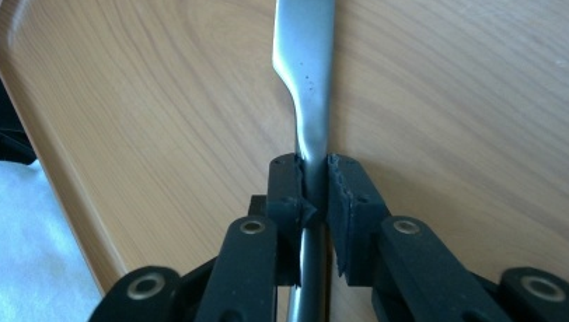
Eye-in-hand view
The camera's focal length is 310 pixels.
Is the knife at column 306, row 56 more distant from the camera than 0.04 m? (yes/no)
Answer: Yes
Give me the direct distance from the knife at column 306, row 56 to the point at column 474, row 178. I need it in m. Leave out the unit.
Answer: 0.064
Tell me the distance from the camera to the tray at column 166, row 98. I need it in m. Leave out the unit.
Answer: 0.160
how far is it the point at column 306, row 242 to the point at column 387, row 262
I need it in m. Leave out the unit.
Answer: 0.034
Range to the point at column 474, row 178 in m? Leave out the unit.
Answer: 0.091
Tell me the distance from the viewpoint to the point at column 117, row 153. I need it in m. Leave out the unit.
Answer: 0.178
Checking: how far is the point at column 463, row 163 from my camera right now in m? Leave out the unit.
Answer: 0.093
